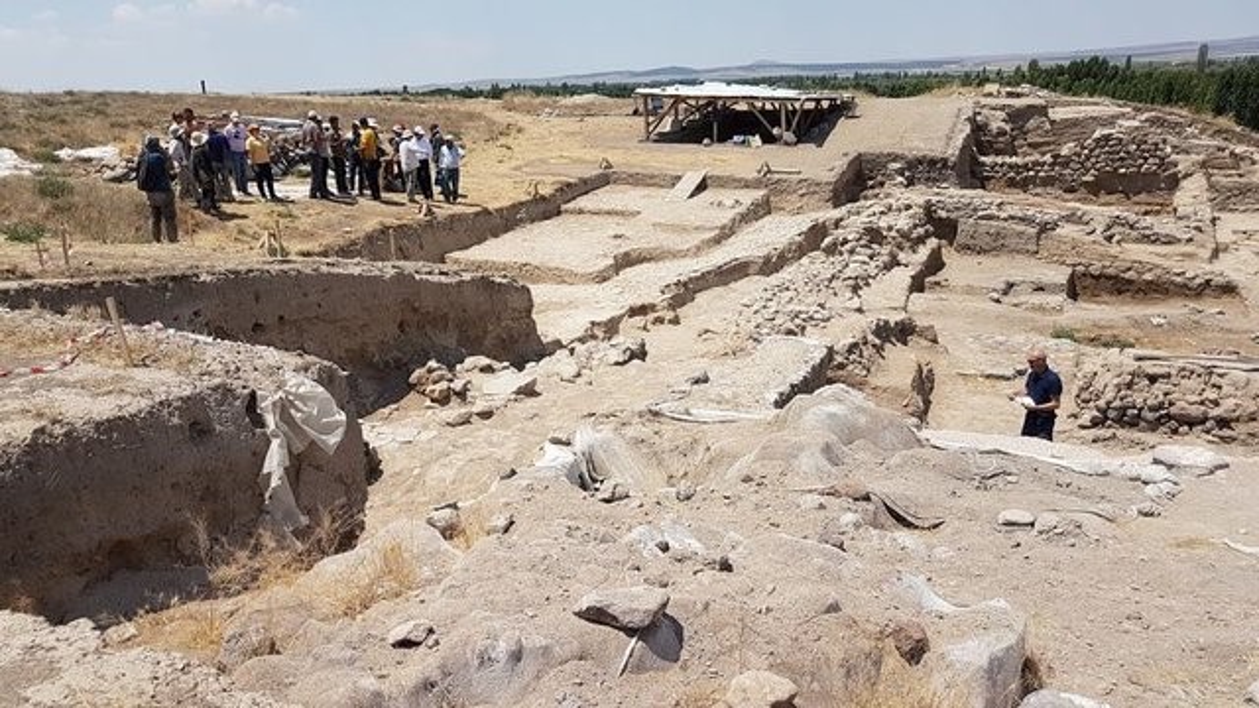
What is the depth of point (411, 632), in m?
4.027
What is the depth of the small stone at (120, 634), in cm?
443.8
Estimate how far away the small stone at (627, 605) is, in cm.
404.7
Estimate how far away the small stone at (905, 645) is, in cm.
421.5
